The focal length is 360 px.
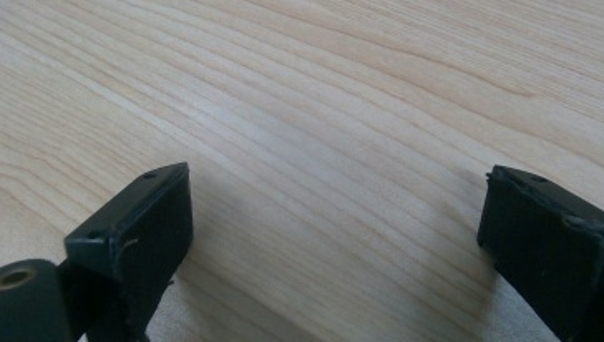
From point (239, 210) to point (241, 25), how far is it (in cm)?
7.7

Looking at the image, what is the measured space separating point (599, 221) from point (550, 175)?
0.058 metres

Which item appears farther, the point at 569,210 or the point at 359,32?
the point at 359,32

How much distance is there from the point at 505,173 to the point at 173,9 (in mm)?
135

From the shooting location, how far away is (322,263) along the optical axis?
3.97 inches

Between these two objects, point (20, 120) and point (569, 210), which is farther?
point (20, 120)

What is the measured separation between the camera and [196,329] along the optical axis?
0.093 meters

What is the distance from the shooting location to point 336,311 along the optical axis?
0.095 metres

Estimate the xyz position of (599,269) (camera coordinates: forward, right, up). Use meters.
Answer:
(0.059, 0.049, -0.016)

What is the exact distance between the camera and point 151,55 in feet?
0.442

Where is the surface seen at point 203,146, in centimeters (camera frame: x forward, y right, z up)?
(11.7, -3.2, 0.8)

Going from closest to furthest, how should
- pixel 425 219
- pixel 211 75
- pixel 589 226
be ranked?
pixel 589 226
pixel 425 219
pixel 211 75

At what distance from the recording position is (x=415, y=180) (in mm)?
113

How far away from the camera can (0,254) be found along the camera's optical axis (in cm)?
10.0

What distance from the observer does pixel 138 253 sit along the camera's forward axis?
6.6cm

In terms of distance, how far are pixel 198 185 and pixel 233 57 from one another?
53mm

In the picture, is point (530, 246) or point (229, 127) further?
point (229, 127)

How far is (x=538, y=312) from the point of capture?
73 millimetres

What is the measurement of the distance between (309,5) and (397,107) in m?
0.059

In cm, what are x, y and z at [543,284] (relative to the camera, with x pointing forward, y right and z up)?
(7.1, 4.8, -2.2)

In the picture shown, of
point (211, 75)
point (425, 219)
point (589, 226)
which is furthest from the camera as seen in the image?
point (211, 75)

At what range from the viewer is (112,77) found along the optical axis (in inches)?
5.11

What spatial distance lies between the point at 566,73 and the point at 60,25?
0.195m
